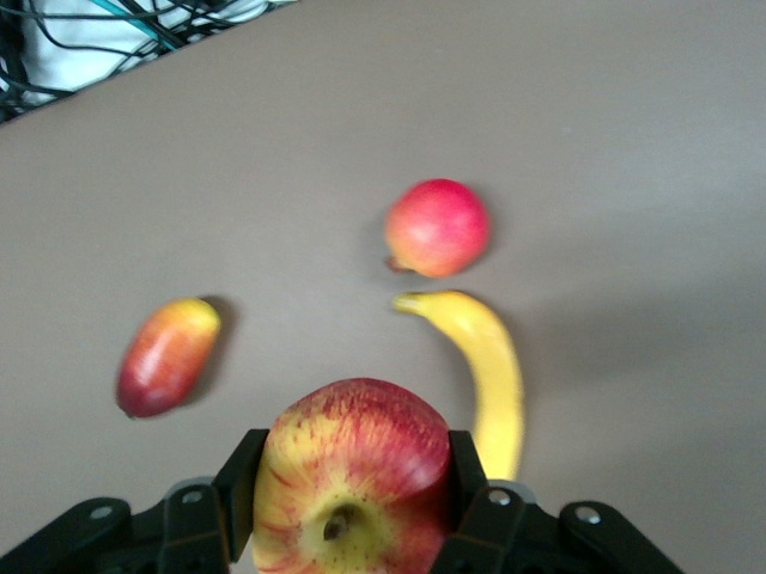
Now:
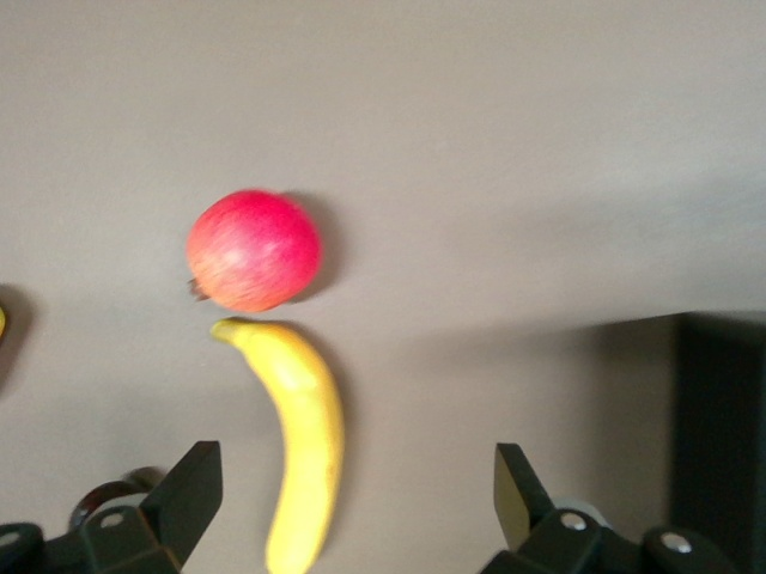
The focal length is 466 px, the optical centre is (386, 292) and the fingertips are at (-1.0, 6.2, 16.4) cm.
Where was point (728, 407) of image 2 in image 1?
out of view
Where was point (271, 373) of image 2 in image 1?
[456, 327]
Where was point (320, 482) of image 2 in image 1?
[512, 411]
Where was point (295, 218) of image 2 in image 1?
[469, 195]
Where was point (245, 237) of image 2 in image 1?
[441, 211]
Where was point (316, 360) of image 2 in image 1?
[492, 314]
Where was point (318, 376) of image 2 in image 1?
[496, 326]
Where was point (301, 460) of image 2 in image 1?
[492, 395]
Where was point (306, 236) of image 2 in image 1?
[479, 209]
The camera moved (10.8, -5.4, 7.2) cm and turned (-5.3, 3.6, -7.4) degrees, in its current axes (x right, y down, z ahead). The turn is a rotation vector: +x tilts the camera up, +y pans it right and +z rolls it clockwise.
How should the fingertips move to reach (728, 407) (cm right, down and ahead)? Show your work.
In image 1: out of view, so can't triangulate
Estimated depth: about 23.8 cm
Right of the camera: about 17.7 cm
Down from the camera: about 6.0 cm
Offset = (right, down, depth) - fingertips = (17.7, 6.0, 23.8) - (-1.0, 6.2, 16.4) = (18.7, -0.2, 7.4) cm
Between the fingers? no
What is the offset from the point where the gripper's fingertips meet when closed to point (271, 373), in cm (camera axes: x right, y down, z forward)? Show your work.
In image 1: (456, 327)
Lens distortion: small
Corrected for the turn = (456, 327) rotated by (5.3, -3.6, 7.4) degrees = (424, 291)
Disparity in x = 424 - 271 = 153 px
Pixels from centre = 424 - 386 = 38 px
Depth = (focal length * move right - pixels from centre * move ahead) / disparity = (466 * 10.8 - 38 * 7.2) / 153 = (5032.8 - 273.6) / 153 = 4759.2 / 153 = 31.1 cm
Right of the camera: about -7.8 cm
Down from the camera: about 5.5 cm
Offset = (right, down, depth) - fingertips = (-7.8, 5.5, 31.1) - (-1.0, 6.2, 16.4) = (-6.8, -0.7, 14.7) cm
Between the fingers? no
